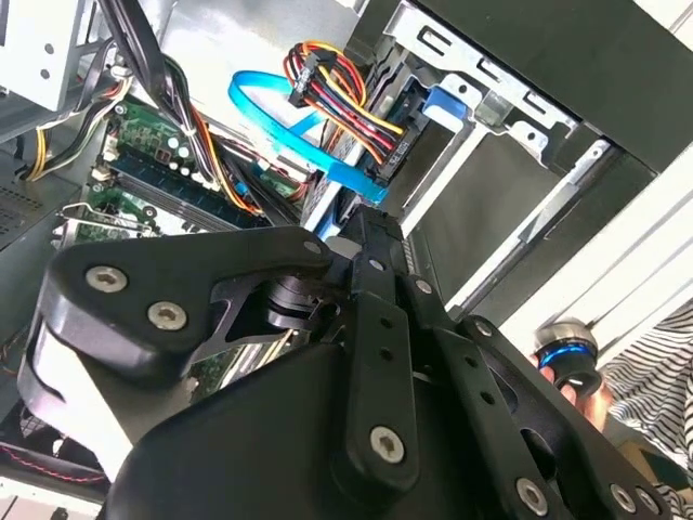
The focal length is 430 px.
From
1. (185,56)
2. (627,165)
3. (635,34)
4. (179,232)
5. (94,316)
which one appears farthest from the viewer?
(179,232)

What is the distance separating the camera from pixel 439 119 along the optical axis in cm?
17.1

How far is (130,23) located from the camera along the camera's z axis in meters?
0.186

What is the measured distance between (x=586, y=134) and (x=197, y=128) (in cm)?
21.0

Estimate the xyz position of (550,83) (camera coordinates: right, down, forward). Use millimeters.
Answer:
(73, -61, 150)

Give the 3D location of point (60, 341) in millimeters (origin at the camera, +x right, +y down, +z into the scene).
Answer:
(-45, 13, 67)

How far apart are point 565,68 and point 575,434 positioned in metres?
0.121

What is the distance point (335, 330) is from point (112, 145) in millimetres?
296

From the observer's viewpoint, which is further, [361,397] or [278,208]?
[278,208]

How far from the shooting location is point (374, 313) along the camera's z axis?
92mm

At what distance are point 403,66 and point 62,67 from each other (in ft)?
0.452

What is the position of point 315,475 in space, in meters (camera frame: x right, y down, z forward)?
(-0.004, 0.031, 0.061)

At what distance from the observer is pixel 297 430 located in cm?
6.6

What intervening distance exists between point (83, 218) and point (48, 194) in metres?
0.031

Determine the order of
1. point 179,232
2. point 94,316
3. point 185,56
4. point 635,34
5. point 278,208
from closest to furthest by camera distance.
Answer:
point 94,316
point 635,34
point 278,208
point 185,56
point 179,232

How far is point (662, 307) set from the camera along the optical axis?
42.5cm

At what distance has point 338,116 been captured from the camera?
0.177 metres

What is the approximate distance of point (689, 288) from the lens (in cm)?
41.2

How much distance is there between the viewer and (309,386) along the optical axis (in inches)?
2.97

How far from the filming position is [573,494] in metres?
0.083

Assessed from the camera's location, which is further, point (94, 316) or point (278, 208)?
point (278, 208)

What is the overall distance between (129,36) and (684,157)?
40.2 cm

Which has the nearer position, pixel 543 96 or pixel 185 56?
pixel 543 96
